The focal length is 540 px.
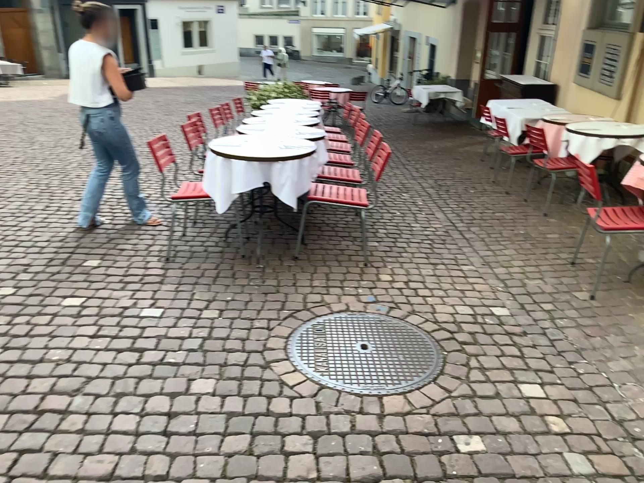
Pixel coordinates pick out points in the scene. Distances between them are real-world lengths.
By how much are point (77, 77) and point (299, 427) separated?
10.6 feet

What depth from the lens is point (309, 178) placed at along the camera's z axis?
3.54 m

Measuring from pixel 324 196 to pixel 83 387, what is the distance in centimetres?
195

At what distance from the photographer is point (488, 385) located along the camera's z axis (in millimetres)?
2279

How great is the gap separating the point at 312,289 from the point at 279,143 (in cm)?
102

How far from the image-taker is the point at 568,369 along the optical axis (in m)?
2.41

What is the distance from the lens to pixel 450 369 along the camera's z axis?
238 centimetres

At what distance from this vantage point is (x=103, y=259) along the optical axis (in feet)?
11.4

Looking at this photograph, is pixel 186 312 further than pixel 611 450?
Yes

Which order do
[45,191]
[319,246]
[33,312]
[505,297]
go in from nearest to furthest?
[33,312] < [505,297] < [319,246] < [45,191]

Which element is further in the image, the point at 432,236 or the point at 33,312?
the point at 432,236

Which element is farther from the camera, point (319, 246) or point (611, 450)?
point (319, 246)

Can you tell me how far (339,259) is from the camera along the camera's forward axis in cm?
369

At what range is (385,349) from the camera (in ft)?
8.26

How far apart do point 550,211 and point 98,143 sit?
155 inches

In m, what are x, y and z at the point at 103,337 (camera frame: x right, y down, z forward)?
(-1.01, 0.45, 2.53)

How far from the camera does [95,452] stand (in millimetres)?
1815

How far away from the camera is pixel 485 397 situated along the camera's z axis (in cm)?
219

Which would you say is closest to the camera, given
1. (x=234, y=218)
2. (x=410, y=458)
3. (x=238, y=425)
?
(x=410, y=458)

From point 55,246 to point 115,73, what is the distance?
1.34 meters

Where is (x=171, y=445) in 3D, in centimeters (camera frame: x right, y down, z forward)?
(-51, 71, 186)

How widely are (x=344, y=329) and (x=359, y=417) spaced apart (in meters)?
0.69

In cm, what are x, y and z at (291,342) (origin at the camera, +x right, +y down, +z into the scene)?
(-12, 48, 256)
